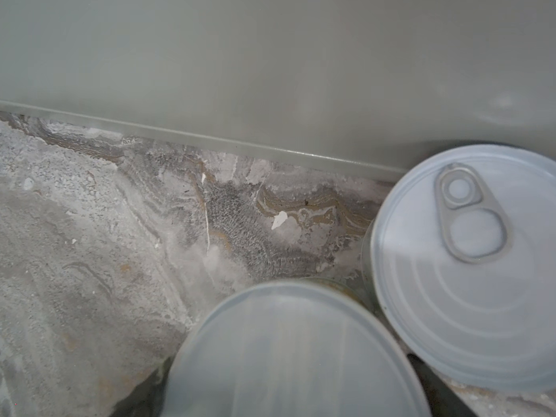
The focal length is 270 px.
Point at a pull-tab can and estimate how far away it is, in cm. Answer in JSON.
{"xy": [499, 268], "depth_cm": 8.8}
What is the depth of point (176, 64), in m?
0.10
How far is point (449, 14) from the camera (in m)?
0.06
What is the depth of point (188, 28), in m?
0.08
